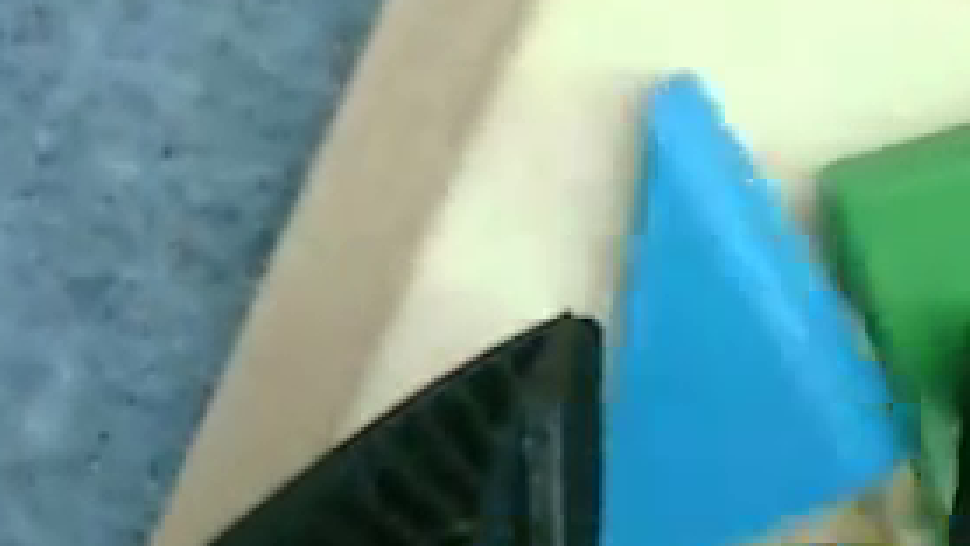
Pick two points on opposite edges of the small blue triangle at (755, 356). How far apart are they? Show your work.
Actual size: about 2.1 cm
Edge pixels: (611, 343), (876, 367)
Apparent size = sqrt((876 - 611)^2 + (367 - 343)^2) = 266 px
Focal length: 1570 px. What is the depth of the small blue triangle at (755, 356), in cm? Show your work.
Depth = focal length * actual size / apparent size = 1570 * 2.1 / 266 = 12.4 cm
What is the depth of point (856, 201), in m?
0.121
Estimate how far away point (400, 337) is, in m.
0.133
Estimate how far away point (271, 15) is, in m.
0.128
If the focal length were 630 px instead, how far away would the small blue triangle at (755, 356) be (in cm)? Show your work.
Depth = focal length * actual size / apparent size = 630 * 2.1 / 266 = 5.0 cm
